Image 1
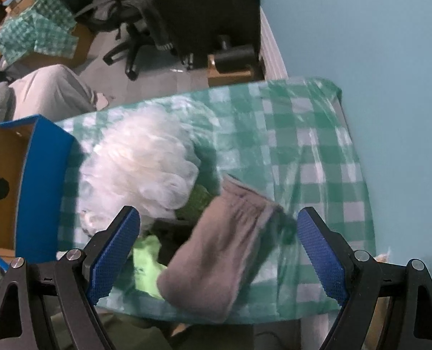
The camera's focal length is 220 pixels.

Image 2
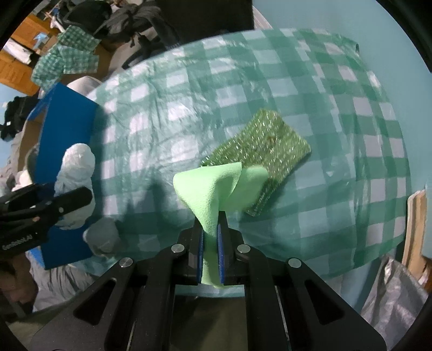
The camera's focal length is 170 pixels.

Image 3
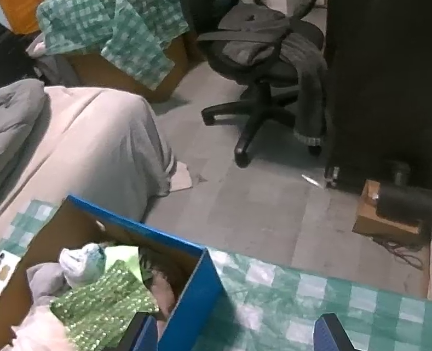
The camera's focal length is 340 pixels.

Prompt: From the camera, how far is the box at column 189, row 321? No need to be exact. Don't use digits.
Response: thirteen inches

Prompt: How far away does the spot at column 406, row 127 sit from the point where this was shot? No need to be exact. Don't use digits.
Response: thirty-seven inches

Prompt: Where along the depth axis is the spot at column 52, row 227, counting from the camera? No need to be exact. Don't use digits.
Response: sixteen inches

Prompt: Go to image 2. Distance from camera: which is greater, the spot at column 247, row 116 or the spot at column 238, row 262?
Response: the spot at column 247, row 116

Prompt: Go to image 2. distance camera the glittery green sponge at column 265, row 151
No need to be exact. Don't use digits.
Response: seven inches

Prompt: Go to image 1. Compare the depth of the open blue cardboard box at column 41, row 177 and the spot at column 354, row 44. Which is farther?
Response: the open blue cardboard box at column 41, row 177

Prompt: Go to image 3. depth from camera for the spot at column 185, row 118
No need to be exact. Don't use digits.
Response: sixty-nine inches

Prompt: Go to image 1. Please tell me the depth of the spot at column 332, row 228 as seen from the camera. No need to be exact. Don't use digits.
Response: eleven inches

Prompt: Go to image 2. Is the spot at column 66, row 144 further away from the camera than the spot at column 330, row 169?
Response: yes

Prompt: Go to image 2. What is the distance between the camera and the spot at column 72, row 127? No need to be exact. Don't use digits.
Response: eight inches

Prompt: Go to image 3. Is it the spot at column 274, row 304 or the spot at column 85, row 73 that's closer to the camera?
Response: the spot at column 274, row 304

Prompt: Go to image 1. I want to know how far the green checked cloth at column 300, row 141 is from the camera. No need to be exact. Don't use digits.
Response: thirteen inches

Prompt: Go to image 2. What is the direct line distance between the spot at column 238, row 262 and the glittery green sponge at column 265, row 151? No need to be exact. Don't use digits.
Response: five inches

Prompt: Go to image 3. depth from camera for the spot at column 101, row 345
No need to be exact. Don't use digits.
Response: twelve inches

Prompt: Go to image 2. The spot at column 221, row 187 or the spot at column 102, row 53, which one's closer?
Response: the spot at column 221, row 187

